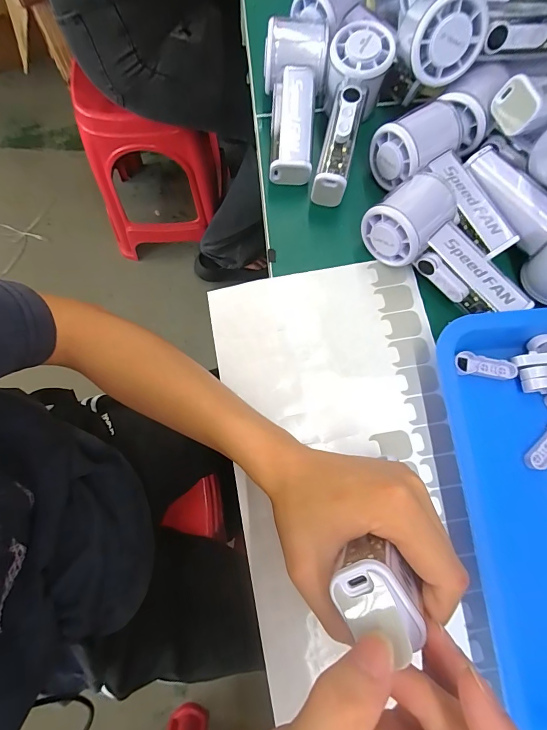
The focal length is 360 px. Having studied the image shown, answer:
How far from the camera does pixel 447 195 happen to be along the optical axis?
0.330 meters

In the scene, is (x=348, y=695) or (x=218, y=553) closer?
(x=348, y=695)

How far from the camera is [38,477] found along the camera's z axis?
33.0 centimetres

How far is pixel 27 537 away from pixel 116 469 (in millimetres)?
116

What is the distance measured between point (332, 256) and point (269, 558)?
281mm

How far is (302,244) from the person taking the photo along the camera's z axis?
0.371 m

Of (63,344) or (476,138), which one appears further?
(476,138)

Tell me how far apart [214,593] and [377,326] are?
1.312 feet

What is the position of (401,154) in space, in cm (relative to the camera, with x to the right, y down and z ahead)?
(10.9, -18.1, 34.1)

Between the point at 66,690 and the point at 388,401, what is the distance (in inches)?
18.02

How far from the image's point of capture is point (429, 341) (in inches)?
13.42

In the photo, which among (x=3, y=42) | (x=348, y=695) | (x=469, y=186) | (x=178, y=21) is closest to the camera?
(x=348, y=695)

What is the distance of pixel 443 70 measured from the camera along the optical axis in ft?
1.116

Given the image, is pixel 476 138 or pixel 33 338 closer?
pixel 33 338

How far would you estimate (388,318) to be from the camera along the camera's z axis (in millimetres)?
347

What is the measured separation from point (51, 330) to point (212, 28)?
650 mm

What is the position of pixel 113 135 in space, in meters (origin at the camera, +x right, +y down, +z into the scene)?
(-0.355, -0.493, 0.791)

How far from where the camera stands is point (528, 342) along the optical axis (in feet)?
1.081

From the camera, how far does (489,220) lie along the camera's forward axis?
13.41 inches

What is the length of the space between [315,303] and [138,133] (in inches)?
27.75

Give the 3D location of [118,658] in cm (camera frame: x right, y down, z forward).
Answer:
(-19.0, 35.8, 39.9)

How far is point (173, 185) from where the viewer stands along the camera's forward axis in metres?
1.235

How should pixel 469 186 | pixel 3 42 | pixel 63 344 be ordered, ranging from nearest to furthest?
pixel 63 344 → pixel 469 186 → pixel 3 42
